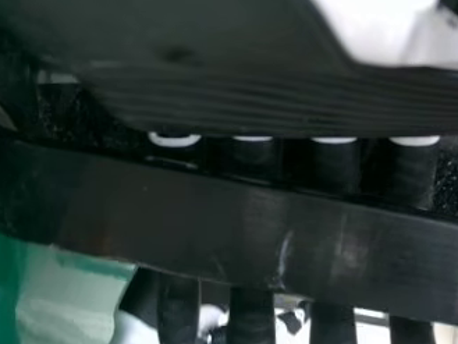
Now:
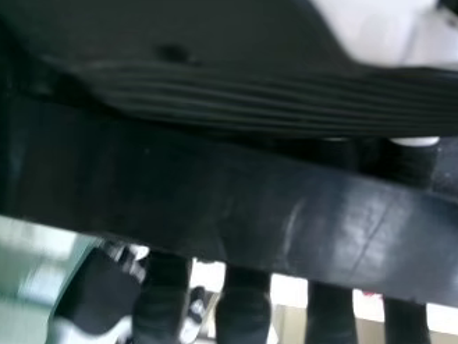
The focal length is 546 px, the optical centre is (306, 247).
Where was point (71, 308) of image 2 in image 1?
[136, 301]
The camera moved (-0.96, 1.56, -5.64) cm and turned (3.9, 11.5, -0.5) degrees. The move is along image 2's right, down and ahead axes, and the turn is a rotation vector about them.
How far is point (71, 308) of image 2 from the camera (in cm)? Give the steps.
In image 1: (136, 301)
Lens distortion: too large to triangulate
Estimated depth ≈ 39.3 cm
